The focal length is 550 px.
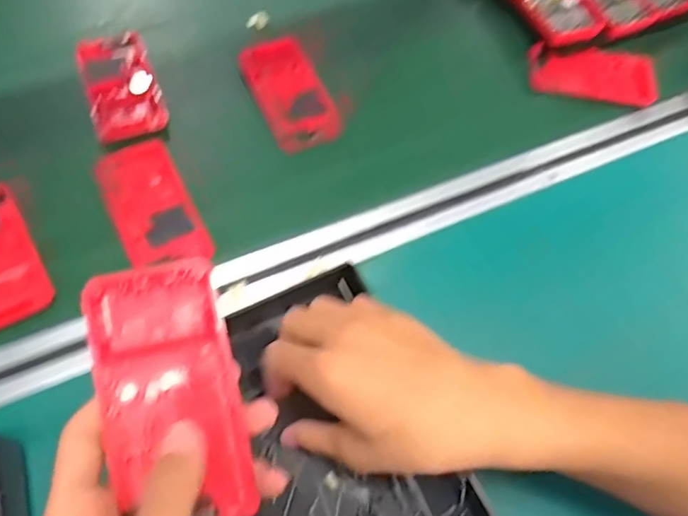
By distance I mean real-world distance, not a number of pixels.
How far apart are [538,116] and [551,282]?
1289 mm

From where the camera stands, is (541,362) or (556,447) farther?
(541,362)

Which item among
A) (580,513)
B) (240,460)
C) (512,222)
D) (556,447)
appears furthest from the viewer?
(512,222)

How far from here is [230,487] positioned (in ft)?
0.815

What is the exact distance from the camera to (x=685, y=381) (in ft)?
6.398

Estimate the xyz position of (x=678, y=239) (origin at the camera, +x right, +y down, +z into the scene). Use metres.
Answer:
(1.005, -0.057, 1.744)

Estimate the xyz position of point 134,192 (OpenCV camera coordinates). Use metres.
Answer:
(-0.174, -0.054, 0.443)

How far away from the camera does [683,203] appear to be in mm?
1684

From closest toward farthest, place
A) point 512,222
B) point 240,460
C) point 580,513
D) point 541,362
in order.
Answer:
point 240,460 → point 580,513 → point 512,222 → point 541,362

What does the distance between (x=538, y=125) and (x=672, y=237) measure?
1.411m

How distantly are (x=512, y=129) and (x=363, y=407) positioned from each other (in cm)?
40.3

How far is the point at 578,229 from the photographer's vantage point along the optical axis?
168.9cm

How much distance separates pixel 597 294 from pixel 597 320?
11.5 centimetres

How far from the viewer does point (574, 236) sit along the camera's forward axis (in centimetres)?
168.7

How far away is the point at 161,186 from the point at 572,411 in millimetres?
344

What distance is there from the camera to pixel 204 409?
10.12 inches

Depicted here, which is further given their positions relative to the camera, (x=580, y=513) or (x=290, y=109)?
(x=290, y=109)

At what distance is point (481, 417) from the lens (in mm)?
296

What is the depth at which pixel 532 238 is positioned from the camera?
5.594 feet

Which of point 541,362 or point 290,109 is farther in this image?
point 541,362

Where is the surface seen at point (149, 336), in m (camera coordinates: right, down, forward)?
(-0.094, 0.038, 0.260)

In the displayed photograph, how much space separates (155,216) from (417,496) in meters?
0.289

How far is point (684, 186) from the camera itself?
1.661 metres
